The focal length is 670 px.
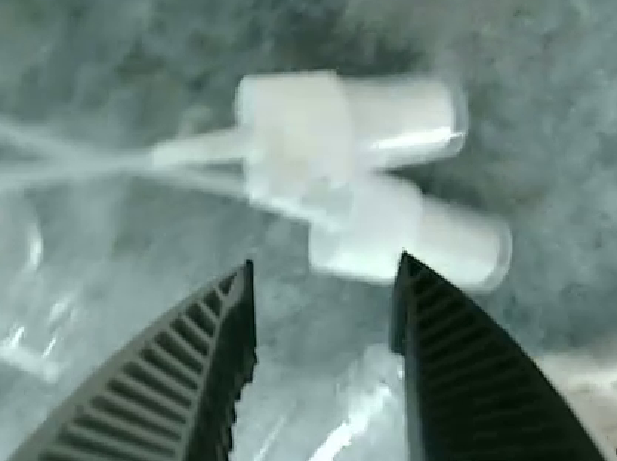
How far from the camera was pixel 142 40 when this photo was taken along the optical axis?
0.141 metres

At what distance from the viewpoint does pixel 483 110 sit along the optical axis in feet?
0.480

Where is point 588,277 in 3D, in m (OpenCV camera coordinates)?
(0.071, 0.012, 0.167)

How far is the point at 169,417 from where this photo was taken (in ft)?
0.309

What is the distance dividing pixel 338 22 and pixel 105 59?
0.050 meters

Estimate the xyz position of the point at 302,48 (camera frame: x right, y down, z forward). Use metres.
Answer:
(-0.001, -0.039, 0.141)

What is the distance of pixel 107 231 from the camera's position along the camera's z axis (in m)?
0.161

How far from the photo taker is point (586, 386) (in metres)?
0.176

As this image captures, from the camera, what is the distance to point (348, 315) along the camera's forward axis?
17.1 cm

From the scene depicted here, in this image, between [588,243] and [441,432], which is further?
[588,243]

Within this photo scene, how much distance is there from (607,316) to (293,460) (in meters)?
0.095

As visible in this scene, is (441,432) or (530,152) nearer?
(441,432)

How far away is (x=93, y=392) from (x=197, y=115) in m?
0.071

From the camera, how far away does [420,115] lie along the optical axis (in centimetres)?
14.1

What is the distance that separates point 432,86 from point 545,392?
73 mm

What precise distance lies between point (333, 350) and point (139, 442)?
0.091 m

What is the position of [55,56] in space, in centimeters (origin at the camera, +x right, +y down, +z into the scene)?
(-5.4, -3.7, 14.3)

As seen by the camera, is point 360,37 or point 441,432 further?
point 360,37

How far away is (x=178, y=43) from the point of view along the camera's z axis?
14.1 centimetres

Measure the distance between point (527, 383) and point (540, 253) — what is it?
75 mm

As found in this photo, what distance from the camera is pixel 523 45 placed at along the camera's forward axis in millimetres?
140
